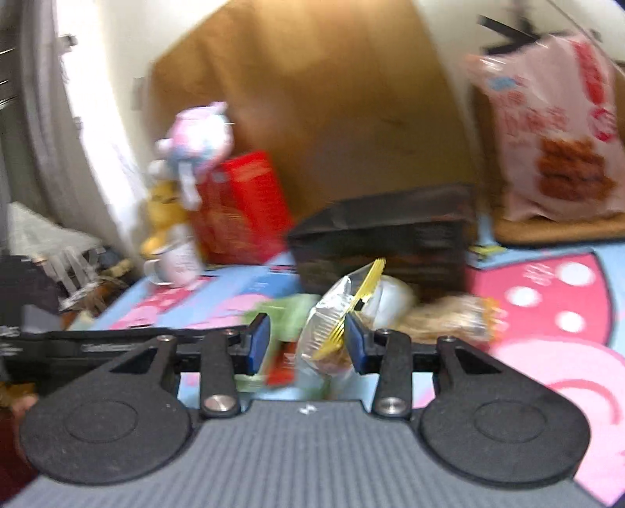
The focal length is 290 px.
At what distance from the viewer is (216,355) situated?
78mm

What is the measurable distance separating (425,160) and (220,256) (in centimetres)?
44.6

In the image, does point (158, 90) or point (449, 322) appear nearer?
point (449, 322)

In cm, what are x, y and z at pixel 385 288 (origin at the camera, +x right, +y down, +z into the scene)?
(6.9, 3.2, 24.0)

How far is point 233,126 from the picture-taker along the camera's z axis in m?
0.582

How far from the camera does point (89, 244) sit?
0.783 metres

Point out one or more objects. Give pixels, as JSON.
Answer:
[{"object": "clear packet", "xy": [332, 320]}]

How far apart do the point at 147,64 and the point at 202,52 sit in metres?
0.244

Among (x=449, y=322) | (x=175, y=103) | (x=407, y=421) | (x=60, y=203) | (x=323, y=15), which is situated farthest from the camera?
(x=60, y=203)

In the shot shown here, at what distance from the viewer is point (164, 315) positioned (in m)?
0.448

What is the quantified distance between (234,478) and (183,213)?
2.136 ft

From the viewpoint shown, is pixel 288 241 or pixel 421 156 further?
pixel 421 156

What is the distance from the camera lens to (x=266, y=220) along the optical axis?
1.747ft

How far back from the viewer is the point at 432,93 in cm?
35.5

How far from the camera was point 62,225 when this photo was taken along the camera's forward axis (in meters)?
1.025

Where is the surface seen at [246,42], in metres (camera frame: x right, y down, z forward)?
(-0.115, -0.414, 0.465)

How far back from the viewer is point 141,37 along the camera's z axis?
571mm

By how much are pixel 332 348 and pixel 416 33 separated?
0.437 metres
